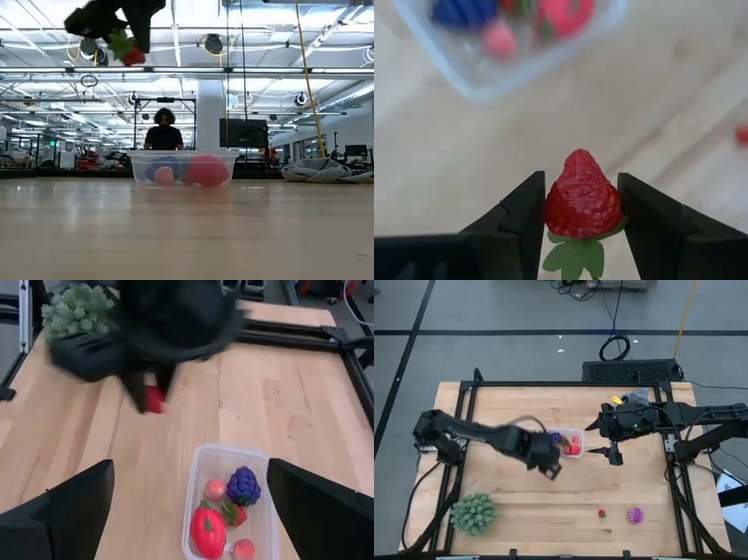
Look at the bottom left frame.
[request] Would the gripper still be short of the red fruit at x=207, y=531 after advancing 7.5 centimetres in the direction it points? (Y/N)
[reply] Y.
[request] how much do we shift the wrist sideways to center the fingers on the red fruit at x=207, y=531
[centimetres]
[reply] Right by 4.3 centimetres.
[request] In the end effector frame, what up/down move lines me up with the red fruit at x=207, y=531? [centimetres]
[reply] Down by 18.9 centimetres.
